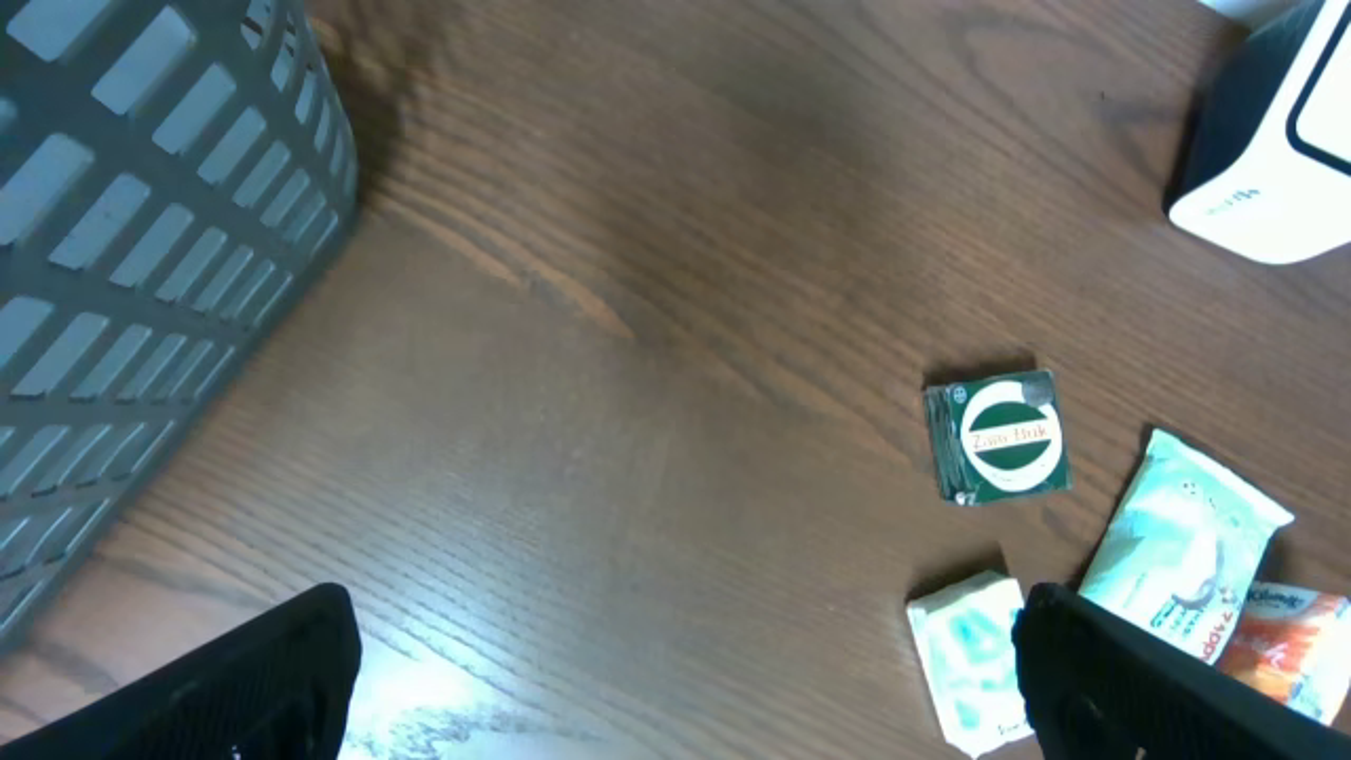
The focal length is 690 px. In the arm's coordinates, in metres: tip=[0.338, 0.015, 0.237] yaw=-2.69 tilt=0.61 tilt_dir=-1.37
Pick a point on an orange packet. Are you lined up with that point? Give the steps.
Orange packet: pixel (1288, 653)
Spot straight below the gripper: (587, 516)
Offset right in the image ≈ 0.344 m
Offset up in the image ≈ -0.063 m
Image right, in the arm's axes = (cos(yaw), sin(yaw)) = (cos(-2.69), sin(-2.69)) = (-0.900, -0.436)
Image up, in the arm's axes = (-sin(yaw), cos(yaw)) = (0.436, -0.900)
Move = offset right · image right + offset up · image up = 0.344 · (-0.900, -0.436) + (-0.063) · (0.436, -0.900) = (-0.337, -0.093) m
Target = tip + move = (0.338, 0.015) + (-0.337, -0.093) = (0.001, -0.078) m
Distance to move = √((-0.337)² + (-0.093)²) = 0.350 m
Lined up (within 0.02 m)? 0.350 ≥ 0.02, so no
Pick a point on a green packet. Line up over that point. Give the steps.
Green packet: pixel (997, 433)
Spot straight below the gripper: (587, 516)
Offset right in the image ≈ 0.202 m
Offset up in the image ≈ 0.043 m
Image right, in the arm's axes = (cos(yaw), sin(yaw)) = (cos(-2.69), sin(-2.69)) = (-0.900, -0.436)
Image up, in the arm's axes = (-sin(yaw), cos(yaw)) = (0.436, -0.900)
Move = offset right · image right + offset up · image up = 0.202 · (-0.900, -0.436) + 0.043 · (0.436, -0.900) = (-0.163, -0.127) m
Target = tip + move = (0.338, 0.015) + (-0.163, -0.127) = (0.175, -0.112) m
Distance to move = √((-0.163)² + (-0.127)²) = 0.207 m
Lined up before moving (within 0.02 m)? 0.207 ≥ 0.02, so no
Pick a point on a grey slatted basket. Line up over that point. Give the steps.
Grey slatted basket: pixel (180, 148)
Spot straight below the gripper: (587, 516)
Offset right in the image ≈ -0.119 m
Offset up in the image ≈ 0.105 m
Image right, in the arm's axes = (cos(yaw), sin(yaw)) = (cos(-2.69), sin(-2.69)) = (-0.900, -0.436)
Image up, in the arm's axes = (-sin(yaw), cos(yaw)) = (0.436, -0.900)
Move = offset right · image right + offset up · image up = -0.119 · (-0.900, -0.436) + 0.105 · (0.436, -0.900) = (0.153, -0.043) m
Target = tip + move = (0.338, 0.015) + (0.153, -0.043) = (0.491, -0.028) m
Distance to move = √(0.153² + (-0.043)²) = 0.159 m
Lined up before moving (within 0.02 m)? 0.159 ≥ 0.02, so no
